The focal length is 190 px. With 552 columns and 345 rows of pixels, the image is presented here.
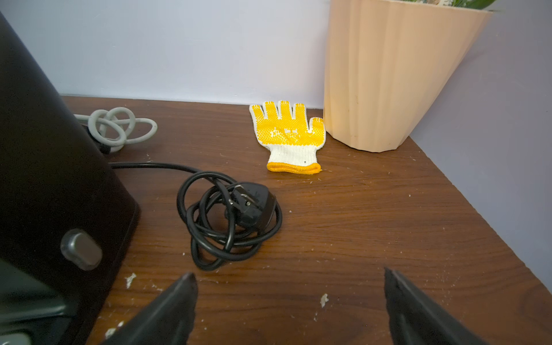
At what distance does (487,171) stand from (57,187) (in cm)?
45.8

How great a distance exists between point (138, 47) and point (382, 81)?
1.516 ft

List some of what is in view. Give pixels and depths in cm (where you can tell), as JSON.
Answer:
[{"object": "yellow glove", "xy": [289, 134], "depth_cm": 33.1}, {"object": "peach flower pot", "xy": [388, 74], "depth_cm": 23.1}, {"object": "coiled black cord", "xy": [230, 214]}, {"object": "black machine", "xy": [44, 178]}]

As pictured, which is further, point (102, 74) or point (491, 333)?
point (102, 74)

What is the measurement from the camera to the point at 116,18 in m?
0.36

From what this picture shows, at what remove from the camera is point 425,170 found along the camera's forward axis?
0.31 meters

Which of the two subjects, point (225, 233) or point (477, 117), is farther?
point (477, 117)

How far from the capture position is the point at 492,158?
0.27 meters

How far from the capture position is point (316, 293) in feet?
0.56

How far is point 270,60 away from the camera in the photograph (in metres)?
0.41

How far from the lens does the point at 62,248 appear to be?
0.12 metres

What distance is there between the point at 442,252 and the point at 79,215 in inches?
12.59

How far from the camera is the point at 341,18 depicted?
238 mm

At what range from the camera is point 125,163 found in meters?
0.26

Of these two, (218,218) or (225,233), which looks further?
(218,218)

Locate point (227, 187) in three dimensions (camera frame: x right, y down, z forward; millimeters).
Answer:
(-58, 13, 199)

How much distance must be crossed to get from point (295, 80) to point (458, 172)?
0.34 meters

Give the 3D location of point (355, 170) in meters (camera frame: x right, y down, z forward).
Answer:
(0.109, -0.005, 0.296)
